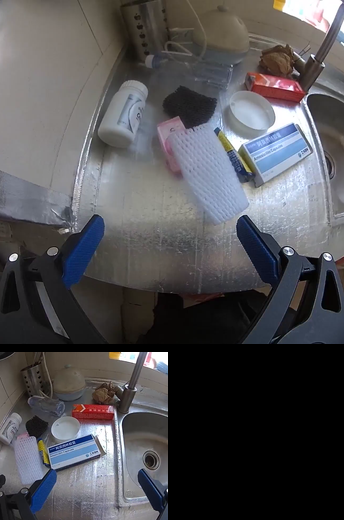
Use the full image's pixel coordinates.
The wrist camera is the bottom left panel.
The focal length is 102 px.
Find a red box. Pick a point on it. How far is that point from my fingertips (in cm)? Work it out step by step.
Where the fingertips would meet: at (97, 470), depth ~ 12.9 cm
Red box: at (93, 411), depth ~ 31.2 cm
Ahead = object depth - fingertip depth = 31.2 - 12.9 = 18.3 cm
Right of the fingertips ~ -1.1 cm
Down from the fingertips ~ -13.3 cm
Straight-line distance = sqrt(ahead**2 + right**2 + down**2) = sqrt(18.3**2 + (-1.1)**2 + (-13.3)**2) = 22.6 cm
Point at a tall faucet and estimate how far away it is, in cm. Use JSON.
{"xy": [130, 387], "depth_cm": 29.3}
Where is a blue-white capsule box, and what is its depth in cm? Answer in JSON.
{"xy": [74, 452], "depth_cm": 24.1}
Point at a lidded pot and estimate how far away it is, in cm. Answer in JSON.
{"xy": [69, 385], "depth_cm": 32.1}
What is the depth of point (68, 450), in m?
0.242
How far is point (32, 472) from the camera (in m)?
0.199
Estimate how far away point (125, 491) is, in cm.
23.6
